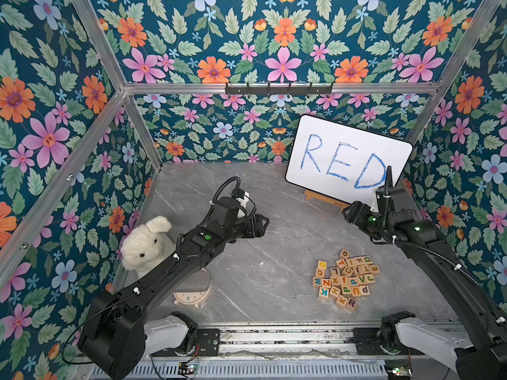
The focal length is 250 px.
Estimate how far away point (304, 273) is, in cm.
89.2
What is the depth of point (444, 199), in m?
0.962
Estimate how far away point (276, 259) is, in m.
0.923
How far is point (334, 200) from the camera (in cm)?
102.7
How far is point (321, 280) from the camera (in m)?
0.847
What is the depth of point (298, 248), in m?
0.958
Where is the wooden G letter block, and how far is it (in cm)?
(345, 253), 90.6 cm
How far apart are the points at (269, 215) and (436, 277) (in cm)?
65.5
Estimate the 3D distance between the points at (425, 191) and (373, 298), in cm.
53.4
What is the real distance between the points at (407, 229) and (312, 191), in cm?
53.8
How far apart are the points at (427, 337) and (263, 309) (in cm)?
45.9
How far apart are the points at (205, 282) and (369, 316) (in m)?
0.536
